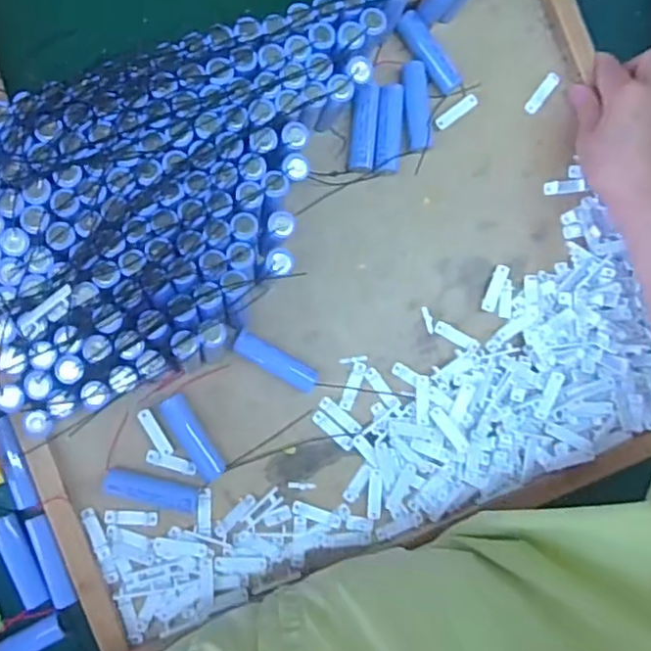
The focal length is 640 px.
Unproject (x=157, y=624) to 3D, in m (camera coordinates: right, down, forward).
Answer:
(-0.119, 0.212, 0.446)

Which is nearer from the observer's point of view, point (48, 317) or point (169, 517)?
point (48, 317)

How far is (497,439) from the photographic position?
1.576 ft

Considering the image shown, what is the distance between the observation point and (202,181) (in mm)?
407

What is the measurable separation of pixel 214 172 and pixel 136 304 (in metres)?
0.098

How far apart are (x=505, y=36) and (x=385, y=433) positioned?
1.045 feet

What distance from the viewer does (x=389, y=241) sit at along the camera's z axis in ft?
1.609

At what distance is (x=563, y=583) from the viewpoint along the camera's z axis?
0.339 metres

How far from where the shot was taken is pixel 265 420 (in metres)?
0.469

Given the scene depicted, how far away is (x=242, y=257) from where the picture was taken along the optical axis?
1.352 feet

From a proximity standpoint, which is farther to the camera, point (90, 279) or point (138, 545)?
point (138, 545)

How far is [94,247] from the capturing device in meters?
0.395

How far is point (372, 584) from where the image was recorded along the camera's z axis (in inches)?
14.31

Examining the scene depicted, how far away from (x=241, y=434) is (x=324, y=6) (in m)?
0.298

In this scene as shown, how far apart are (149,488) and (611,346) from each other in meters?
0.352

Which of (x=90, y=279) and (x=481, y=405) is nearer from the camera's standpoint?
(x=90, y=279)

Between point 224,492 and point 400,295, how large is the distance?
0.197 metres

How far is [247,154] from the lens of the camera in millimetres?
413

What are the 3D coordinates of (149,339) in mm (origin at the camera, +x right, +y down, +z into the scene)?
(-111, 9, 399)

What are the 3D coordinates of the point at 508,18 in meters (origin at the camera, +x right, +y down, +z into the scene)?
(0.141, -0.238, 0.506)

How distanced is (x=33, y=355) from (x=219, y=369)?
0.130 metres
